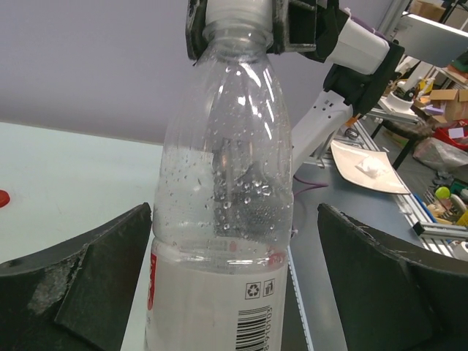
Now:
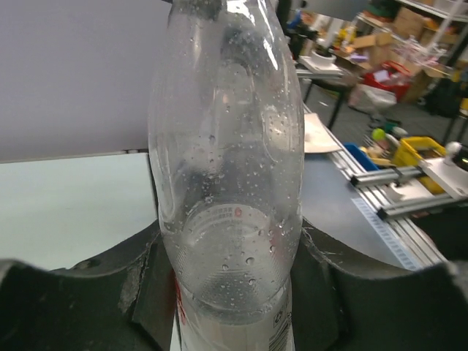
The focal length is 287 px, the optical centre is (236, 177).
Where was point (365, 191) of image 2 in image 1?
[429, 243]
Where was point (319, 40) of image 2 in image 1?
[400, 83]
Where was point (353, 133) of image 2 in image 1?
[414, 186]
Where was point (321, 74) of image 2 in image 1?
[395, 116]
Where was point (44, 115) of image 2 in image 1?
[135, 101]
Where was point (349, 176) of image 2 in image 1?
[414, 223]
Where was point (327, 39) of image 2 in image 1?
[409, 83]
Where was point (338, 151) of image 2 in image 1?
[404, 195]
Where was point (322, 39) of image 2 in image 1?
[403, 82]
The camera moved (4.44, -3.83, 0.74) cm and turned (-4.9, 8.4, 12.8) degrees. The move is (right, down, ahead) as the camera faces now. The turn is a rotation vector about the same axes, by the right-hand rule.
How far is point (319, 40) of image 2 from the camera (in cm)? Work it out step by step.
Match in image 1: (400, 83)
Lens distortion: small
With the camera's turn undone = (400, 83) rotated by (4.9, -8.4, -12.8) degrees = (327, 33)
Shift in x = 327 - 319 = 8 px, too small to triangulate
Depth ≈ 134.3 cm
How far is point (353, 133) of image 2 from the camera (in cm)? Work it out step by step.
Match in image 1: (414, 186)
Lens distortion: small
With the camera's turn undone = (414, 186) rotated by (4.9, -8.4, -12.8) degrees = (357, 129)
Shift in x = 357 - 353 = 4 px, too small to triangulate
Depth ≈ 269.9 cm
